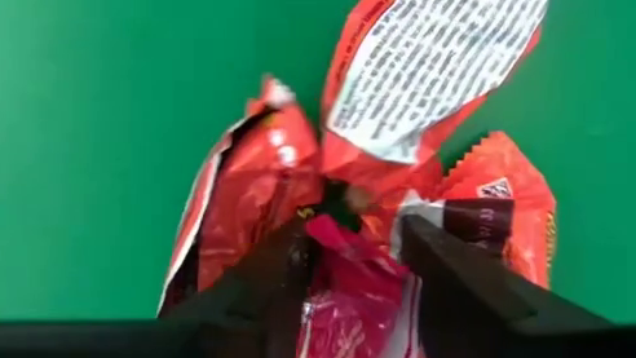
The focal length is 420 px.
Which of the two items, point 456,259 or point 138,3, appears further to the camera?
point 138,3

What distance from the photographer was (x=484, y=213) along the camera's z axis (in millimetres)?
95

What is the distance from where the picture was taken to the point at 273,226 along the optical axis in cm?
9.9

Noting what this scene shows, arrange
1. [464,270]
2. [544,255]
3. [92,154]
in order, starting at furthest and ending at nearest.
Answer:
[92,154] > [544,255] > [464,270]

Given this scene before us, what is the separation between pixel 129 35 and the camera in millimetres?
114

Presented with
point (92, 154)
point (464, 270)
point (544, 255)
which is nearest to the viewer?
point (464, 270)

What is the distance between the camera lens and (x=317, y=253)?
0.334 feet

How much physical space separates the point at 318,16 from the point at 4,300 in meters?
0.127

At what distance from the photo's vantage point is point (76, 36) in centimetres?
11.5

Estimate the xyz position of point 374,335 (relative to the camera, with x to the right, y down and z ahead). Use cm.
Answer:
(1.3, 3.7, 10.1)

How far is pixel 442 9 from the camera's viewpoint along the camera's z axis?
0.092m

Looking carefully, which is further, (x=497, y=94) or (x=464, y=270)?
(x=497, y=94)

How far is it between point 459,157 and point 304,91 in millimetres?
45

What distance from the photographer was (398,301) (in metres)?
0.098

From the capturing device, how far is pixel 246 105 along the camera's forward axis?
0.114 meters

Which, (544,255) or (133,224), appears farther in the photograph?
(133,224)

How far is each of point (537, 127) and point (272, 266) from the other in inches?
3.17

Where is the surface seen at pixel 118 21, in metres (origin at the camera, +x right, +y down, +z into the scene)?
(-0.055, -0.043, 0.114)

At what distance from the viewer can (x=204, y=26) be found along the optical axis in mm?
112

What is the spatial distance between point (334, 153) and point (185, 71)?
0.166 feet

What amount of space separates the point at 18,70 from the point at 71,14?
23 millimetres

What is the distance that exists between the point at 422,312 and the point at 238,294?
4.7 centimetres

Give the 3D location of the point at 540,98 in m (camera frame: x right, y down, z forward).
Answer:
(0.059, -0.021, 0.110)
